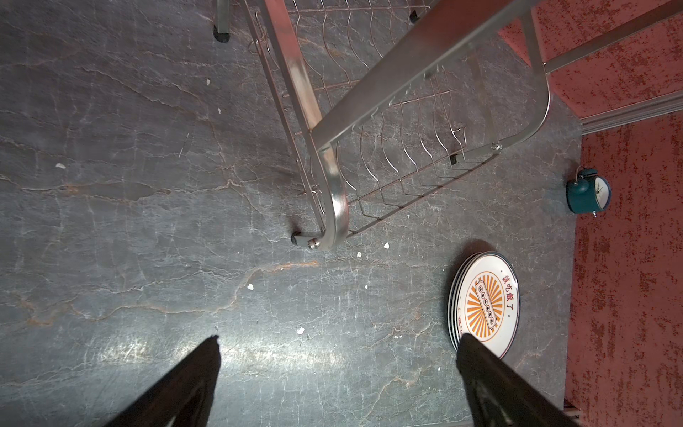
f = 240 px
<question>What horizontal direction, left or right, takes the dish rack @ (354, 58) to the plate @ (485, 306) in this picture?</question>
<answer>right</answer>
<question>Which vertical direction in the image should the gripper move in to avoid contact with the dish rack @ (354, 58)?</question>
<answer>down</answer>
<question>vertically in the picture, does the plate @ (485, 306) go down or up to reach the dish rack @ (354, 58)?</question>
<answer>up</answer>
